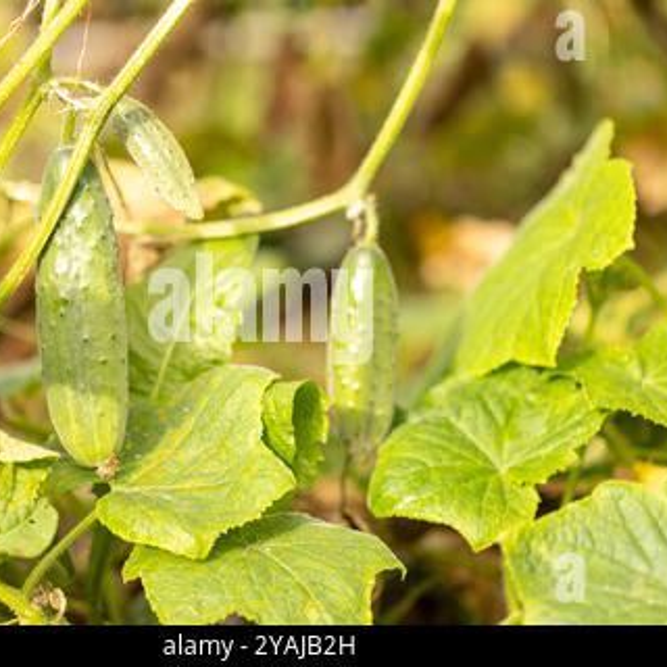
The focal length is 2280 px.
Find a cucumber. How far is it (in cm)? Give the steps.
Pixel: (82, 324)
Edge pixels: (69, 149), (90, 465)
Span in the image = √((90 - 69)² + (465 - 149)²) = 317 px
Actual span ≈ 11.1 cm
Distance = focal length · actual span / span in the image = 2280 · 11.1 / 317 = 79.8 cm
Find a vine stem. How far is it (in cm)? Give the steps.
Pixel: (57, 553)
Edge pixels: (21, 593), (94, 511)
Span in the image = √((94 - 21)² + (593 - 511)²) = 110 px
Actual span ≈ 3.8 cm
Distance = focal length · actual span / span in the image = 2280 · 3.8 / 110 = 78.8 cm
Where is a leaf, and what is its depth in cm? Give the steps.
Pixel: (267, 576)
Edge pixels: (128, 580), (403, 567)
Span in the image = √((403 - 128)² + (580 - 567)²) = 275 px
Actual span ≈ 9.3 cm
Distance = focal length · actual span / span in the image = 2280 · 9.3 / 275 = 77.1 cm
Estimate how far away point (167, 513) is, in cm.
78.0
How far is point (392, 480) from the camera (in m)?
0.86
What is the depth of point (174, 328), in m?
0.95
